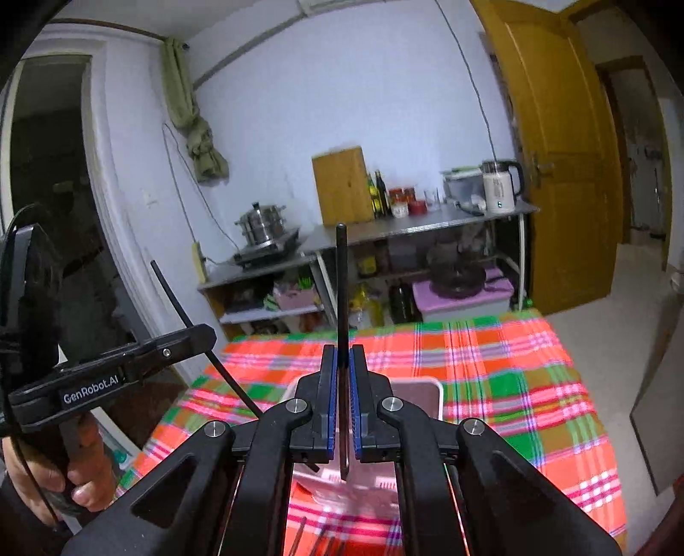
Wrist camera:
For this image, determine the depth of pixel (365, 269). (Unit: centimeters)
about 155.2 cm
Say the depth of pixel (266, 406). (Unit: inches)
about 15.9 in
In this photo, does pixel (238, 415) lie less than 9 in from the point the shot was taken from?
no
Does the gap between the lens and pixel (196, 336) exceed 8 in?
no
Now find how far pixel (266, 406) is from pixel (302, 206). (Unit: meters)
about 1.390 m
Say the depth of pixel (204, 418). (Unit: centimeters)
about 40.1 cm
